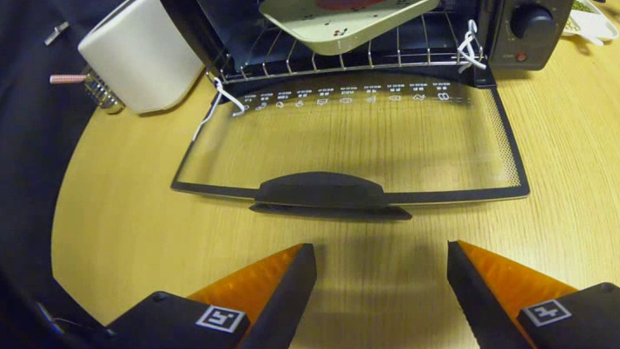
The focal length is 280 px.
Q: In this picture, how far from the camera is the spot at (159,231)?
a: 28 cm
b: 86 cm
c: 49 cm
A: a
Q: how about the spot at (438,132), is it farther than 9 cm from the camera
a: No
b: Yes
A: b
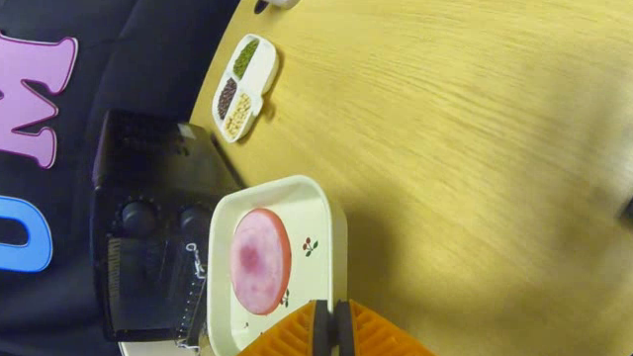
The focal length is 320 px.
Q: In this picture, how far from the camera is the spot at (147,49)?
a: 65 cm
b: 114 cm
c: 201 cm
d: 352 cm
A: a
Q: how about the spot at (139,10), is it farther than 100 cm from the camera
a: Yes
b: No
A: b
